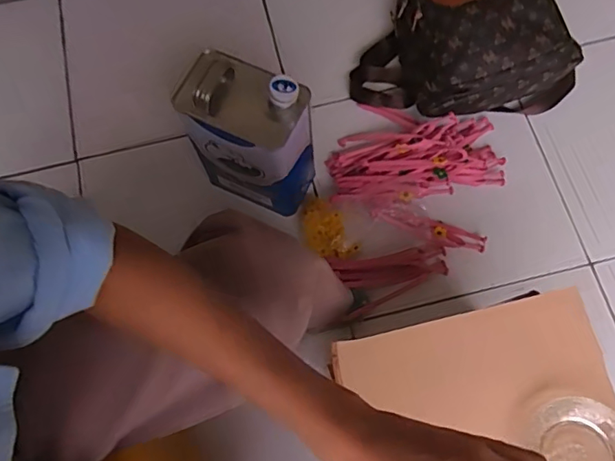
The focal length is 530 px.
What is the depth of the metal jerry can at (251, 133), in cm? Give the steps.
Opposite edges: (171, 98), (313, 160)
Physical span ≈ 23.3 cm
Span in pixels = √((313 - 171)² + (160 - 98)²) = 155 px
Distance from the camera = focal length · physical span / span in pixels = 530 · 23.3 / 155 = 79.7 cm
